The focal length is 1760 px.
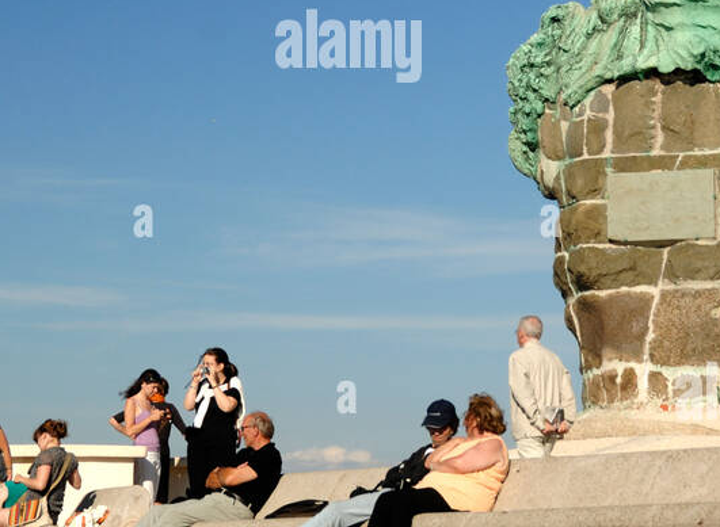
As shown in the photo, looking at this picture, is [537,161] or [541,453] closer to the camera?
[541,453]

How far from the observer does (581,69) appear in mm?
17849

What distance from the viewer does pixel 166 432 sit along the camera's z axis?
14.8 metres

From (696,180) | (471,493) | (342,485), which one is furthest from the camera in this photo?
(696,180)

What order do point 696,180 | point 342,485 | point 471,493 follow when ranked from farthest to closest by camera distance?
point 696,180 → point 342,485 → point 471,493

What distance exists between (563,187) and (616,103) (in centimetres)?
99

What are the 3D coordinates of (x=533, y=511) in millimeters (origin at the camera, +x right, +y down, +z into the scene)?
(979, 1393, 10126)

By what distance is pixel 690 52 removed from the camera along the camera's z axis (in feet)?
55.7

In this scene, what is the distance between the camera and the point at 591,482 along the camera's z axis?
1160 centimetres

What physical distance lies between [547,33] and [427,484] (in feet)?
26.6

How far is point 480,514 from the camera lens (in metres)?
10.5

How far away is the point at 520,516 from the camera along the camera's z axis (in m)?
10.2

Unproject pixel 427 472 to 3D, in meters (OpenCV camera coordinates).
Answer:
(0.44, 1.36, 11.72)

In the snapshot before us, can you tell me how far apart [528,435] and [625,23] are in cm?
520

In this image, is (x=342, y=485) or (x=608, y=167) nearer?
(x=342, y=485)

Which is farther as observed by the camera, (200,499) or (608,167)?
(608,167)

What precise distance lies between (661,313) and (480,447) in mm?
5212

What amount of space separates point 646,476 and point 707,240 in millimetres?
5567

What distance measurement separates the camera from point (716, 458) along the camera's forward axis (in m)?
11.0

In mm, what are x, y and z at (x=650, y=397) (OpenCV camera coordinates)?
(2646, 1216, 16278)

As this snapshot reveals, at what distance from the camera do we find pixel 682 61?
17.0 m

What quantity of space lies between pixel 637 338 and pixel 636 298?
0.38m

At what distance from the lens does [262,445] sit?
13.2m
